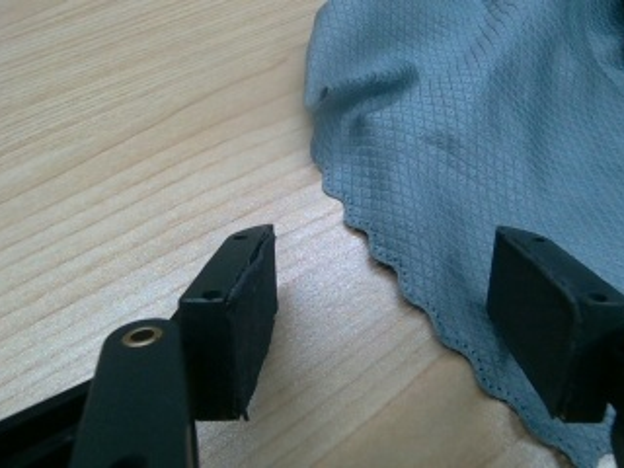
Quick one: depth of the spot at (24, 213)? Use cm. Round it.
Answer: 13
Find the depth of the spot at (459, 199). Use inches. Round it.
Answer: 5
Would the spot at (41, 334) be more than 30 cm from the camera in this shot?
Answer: no
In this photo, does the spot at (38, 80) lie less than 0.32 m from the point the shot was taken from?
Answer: yes
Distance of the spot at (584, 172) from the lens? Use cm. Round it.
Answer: 13
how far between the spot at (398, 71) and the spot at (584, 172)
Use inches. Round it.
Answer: 3
